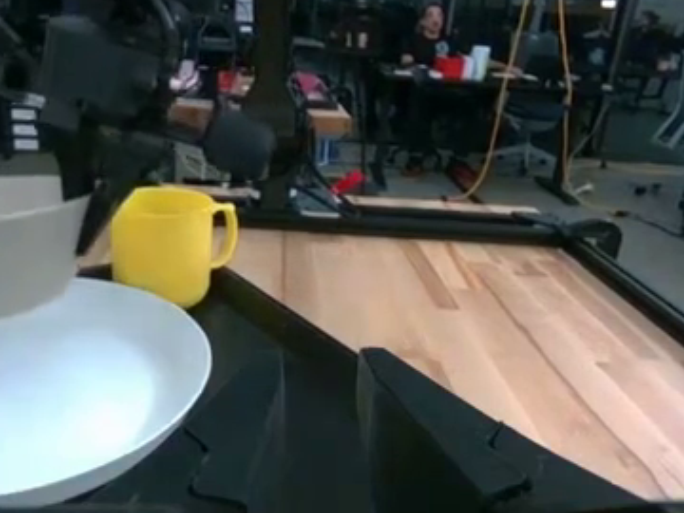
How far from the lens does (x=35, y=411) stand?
1.157 feet

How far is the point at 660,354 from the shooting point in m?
0.546

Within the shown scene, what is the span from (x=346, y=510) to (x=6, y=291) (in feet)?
0.705

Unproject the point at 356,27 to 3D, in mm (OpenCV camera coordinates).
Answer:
(80, -1474, 4065)

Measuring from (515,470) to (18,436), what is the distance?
1.122 ft

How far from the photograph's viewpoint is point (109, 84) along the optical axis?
0.312 meters

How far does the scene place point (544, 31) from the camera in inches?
167.93

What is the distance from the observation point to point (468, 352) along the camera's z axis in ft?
1.670

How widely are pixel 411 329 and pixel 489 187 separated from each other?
3.961 metres

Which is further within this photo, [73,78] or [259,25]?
[259,25]

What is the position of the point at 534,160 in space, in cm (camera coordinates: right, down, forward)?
(137.7, -68.9, 466.0)

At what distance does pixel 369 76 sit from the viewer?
412.9cm

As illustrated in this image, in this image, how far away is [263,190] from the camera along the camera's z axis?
76.2 cm

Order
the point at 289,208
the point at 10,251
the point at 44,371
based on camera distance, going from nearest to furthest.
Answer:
the point at 10,251, the point at 44,371, the point at 289,208

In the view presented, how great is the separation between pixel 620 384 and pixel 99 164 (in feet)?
1.334

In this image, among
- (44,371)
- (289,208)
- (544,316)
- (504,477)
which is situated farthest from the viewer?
(289,208)

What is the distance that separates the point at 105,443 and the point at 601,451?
30.7cm

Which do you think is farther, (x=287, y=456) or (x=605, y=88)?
(x=605, y=88)

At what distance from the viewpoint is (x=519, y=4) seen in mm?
4208

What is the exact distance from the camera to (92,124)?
0.332m

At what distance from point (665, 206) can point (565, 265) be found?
423.9 centimetres

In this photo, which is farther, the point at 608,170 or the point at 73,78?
the point at 608,170

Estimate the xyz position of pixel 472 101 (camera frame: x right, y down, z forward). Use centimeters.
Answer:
(81.7, -98.7, 409.4)
